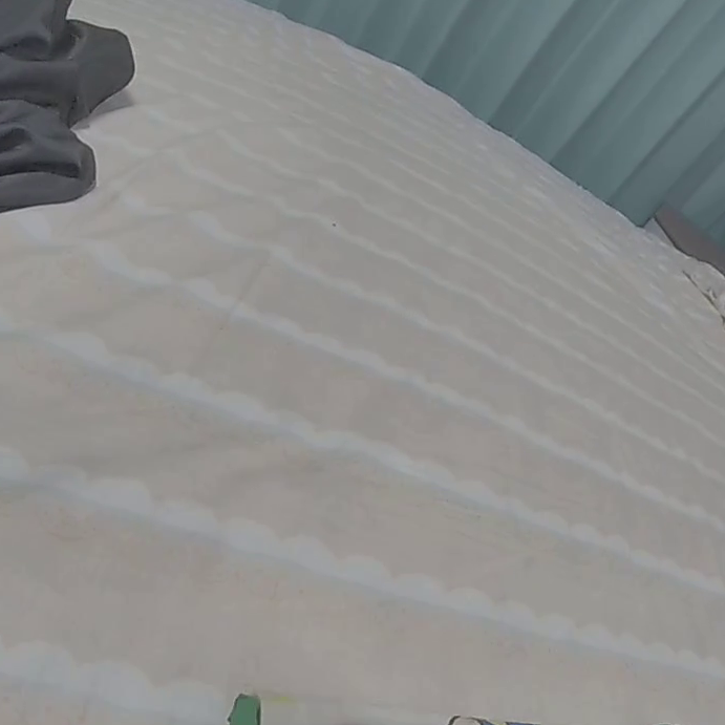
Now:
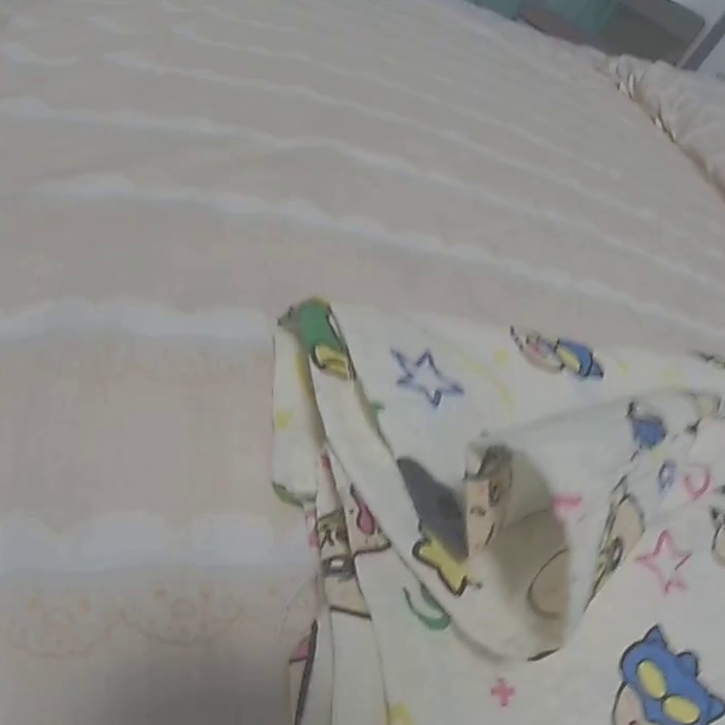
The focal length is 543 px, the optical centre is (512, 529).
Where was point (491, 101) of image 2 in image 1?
[574, 358]
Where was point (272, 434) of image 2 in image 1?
out of view
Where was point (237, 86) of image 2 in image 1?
[303, 346]
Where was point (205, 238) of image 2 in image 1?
[198, 584]
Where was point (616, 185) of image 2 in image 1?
[675, 470]
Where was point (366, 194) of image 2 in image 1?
[382, 522]
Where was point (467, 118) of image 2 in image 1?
[537, 390]
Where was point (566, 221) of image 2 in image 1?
[596, 539]
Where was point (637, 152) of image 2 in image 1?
[716, 413]
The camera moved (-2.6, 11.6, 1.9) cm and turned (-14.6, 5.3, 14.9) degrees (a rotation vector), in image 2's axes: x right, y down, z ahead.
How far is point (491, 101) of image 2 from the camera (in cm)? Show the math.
Match in image 1: (574, 358)
Lens distortion: too large to triangulate
Depth by eye ≈ 43.6 cm
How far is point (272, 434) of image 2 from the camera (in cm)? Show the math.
Match in image 1: out of view, so can't triangulate
Depth by eye ≈ 15.1 cm
